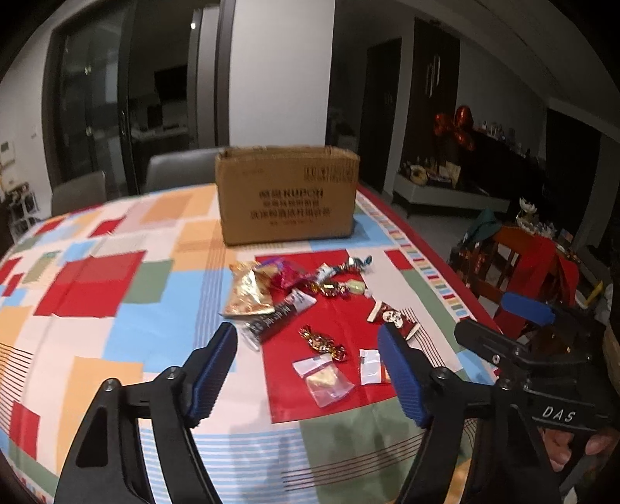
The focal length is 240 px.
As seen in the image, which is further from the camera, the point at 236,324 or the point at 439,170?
the point at 439,170

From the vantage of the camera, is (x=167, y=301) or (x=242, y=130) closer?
(x=167, y=301)

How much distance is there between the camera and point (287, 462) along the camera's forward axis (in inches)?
5.96

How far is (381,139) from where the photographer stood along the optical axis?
2637mm

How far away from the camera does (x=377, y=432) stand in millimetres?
176

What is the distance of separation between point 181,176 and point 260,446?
80.8 centimetres

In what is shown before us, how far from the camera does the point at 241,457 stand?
0.493 feet

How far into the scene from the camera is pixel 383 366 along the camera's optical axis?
0.225 meters

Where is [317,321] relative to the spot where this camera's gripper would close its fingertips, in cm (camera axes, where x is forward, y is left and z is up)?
(15.7, -1.3, -3.7)

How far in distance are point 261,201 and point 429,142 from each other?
261.8 centimetres

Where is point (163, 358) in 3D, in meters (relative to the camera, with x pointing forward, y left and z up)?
(0.221, 0.165, -0.108)

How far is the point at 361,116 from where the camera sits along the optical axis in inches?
120.23

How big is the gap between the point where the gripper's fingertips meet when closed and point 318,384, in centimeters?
11.5

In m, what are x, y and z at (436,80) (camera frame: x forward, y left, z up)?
(1.674, -1.355, 1.924)

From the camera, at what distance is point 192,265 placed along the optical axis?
14.19 inches

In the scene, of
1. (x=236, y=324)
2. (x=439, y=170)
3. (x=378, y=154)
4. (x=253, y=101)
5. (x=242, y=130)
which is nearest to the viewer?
(x=236, y=324)

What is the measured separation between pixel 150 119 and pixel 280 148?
3839mm

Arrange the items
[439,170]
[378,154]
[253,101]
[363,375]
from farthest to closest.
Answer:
1. [378,154]
2. [439,170]
3. [253,101]
4. [363,375]

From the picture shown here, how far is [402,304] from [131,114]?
14.204 feet

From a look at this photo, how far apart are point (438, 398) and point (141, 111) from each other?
4.330 m

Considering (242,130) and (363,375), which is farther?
(242,130)

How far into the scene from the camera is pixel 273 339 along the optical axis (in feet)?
0.860

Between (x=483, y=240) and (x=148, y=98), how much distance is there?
423.5 centimetres

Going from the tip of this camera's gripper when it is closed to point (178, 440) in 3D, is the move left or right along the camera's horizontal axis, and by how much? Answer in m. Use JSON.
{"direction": "left", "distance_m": 0.035}

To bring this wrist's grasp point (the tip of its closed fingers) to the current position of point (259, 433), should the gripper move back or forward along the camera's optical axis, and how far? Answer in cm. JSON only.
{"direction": "forward", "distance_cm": 4.2}

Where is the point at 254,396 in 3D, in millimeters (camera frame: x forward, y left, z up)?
(203, 52, -130)

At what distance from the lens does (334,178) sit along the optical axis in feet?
1.212
